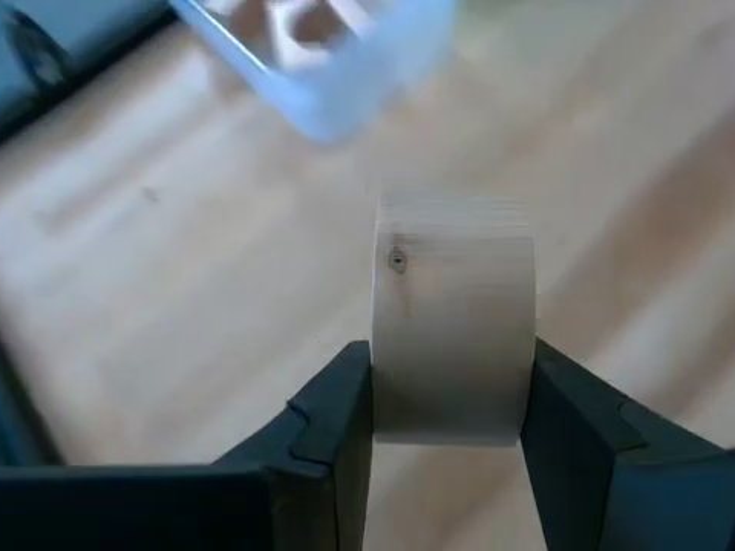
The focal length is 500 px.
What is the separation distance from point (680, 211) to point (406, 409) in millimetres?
216

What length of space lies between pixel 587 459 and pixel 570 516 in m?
0.01

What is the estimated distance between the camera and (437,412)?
0.306ft

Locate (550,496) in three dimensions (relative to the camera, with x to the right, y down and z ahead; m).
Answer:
(0.030, 0.037, 0.079)

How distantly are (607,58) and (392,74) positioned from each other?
0.12m

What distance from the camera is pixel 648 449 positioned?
0.194 ft

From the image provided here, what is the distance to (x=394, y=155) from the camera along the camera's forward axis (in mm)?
283

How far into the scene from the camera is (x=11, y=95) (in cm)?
35.6

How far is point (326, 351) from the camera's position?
248 mm

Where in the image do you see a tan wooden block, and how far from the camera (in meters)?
(452, 319), 0.091 meters

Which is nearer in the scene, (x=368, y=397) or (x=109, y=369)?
(x=368, y=397)

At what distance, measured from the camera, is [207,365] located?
25.8 centimetres

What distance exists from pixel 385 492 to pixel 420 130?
0.633 ft

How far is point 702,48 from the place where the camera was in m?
0.27

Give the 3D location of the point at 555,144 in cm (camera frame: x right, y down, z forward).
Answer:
(10.3, -7.2, 26.6)

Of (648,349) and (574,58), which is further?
(574,58)

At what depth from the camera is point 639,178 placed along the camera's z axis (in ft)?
0.82

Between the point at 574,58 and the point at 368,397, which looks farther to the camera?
the point at 574,58
